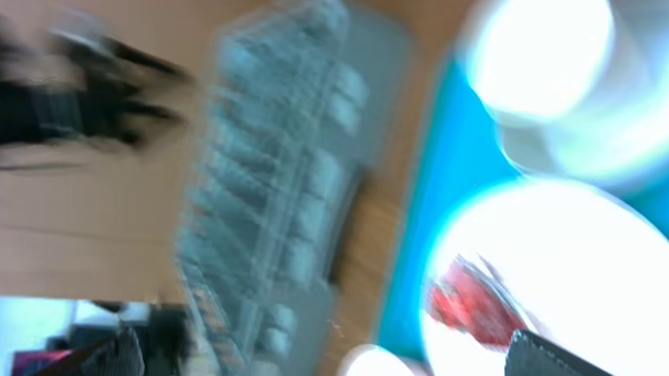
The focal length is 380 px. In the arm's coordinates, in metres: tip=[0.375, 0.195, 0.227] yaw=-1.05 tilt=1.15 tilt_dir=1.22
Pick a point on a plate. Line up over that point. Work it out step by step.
Plate: pixel (588, 281)
Going straight down, the gripper lands at: (642, 348)
Offset right in the picture ≈ -0.021 m
Offset up in the picture ≈ 0.041 m
Picture right, in the arm's axes = (cos(yaw), sin(yaw)) = (cos(-1.05), sin(-1.05)) = (0.498, -0.867)
Picture up, in the arm's axes = (-sin(yaw), cos(yaw)) = (0.867, 0.498)
Move = offset right × picture right + offset up × picture up = -0.021 × (0.498, -0.867) + 0.041 × (0.867, 0.498) = (0.025, 0.039) m
New position = tip + move = (0.375, 0.195) + (0.025, 0.039) = (0.400, 0.234) m
Distance to move = √(0.025² + 0.039²) = 0.046 m
Lined up before the move (within 0.02 m)? 0.046 ≥ 0.02, so no
